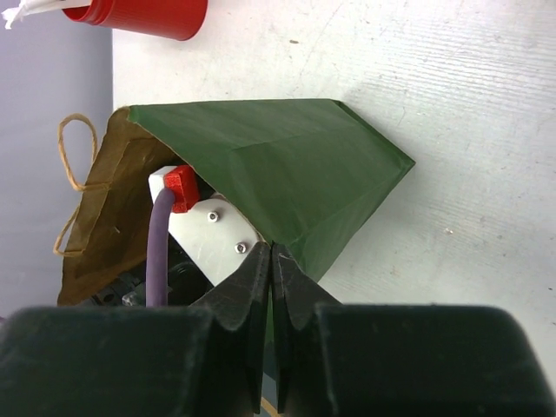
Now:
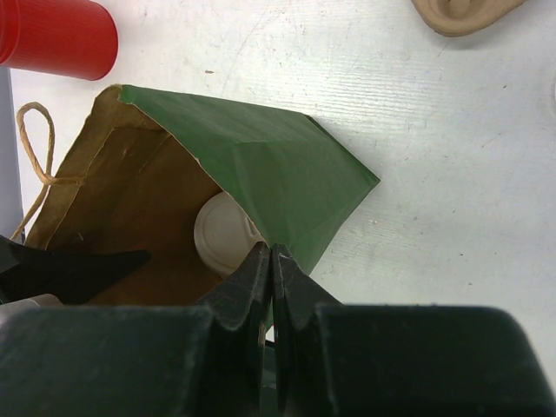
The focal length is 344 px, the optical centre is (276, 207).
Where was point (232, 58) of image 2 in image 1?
[320, 29]
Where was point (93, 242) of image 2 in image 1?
moved
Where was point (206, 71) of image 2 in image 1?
[291, 41]
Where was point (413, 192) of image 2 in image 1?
[504, 207]
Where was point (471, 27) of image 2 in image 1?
out of view
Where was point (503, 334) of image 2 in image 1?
on the gripper
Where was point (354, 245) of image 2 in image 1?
[421, 250]
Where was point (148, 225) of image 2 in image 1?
hidden
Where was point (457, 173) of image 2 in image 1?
out of view
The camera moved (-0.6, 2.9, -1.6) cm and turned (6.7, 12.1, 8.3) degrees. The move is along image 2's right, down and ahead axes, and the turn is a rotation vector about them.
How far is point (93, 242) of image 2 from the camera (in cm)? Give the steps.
In image 1: it moved, so can't triangulate
Depth by eye ≈ 25.0 cm
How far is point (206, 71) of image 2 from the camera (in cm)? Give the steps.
In image 1: (291, 41)
Lens distortion: small
Corrected for the turn = (291, 41) rotated by (-6.7, -12.1, -8.3) degrees = (198, 90)
Shift in y = 90 - 71 = 19 px
Pixels from centre = 90 - 207 = -117 px
Depth = (focal length × move down - pixels from centre × move ahead) / shift = (344 × 2.9 - (-117) × (-1.6)) / 19 = (997.6 - 187.2) / 19 = 810.4 / 19 = 42.7 cm
